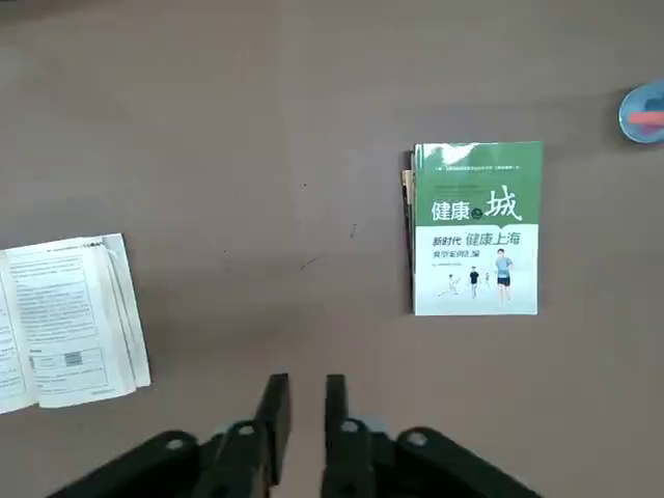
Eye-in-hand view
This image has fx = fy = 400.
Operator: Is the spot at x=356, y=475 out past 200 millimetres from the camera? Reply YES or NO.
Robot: NO.
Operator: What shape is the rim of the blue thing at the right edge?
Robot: Its rim looks round, though part of it is cut off by the edge of the picture.
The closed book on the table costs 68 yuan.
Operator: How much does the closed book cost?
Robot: 68 yuan
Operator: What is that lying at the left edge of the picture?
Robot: It is an open book with printed pages.
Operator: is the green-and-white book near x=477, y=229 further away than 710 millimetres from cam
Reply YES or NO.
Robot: NO.
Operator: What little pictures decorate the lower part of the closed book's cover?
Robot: The lower part of the cover shows small illustrated figures of people.
